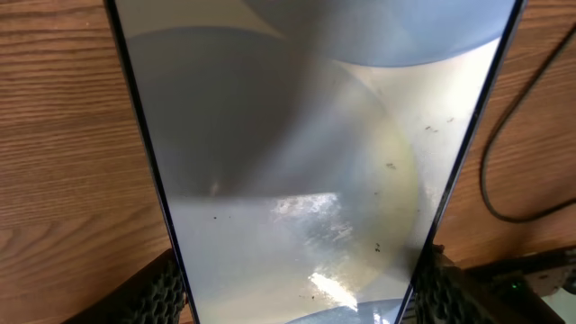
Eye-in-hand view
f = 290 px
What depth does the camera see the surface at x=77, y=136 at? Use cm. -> 22.2 centimetres
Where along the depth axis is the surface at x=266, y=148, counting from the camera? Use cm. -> 6.9 centimetres
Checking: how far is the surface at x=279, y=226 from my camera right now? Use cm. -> 8.1 centimetres
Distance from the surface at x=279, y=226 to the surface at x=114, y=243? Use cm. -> 26.3 centimetres
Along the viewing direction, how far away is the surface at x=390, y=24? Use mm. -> 55 millimetres
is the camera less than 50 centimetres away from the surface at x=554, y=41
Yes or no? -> Yes
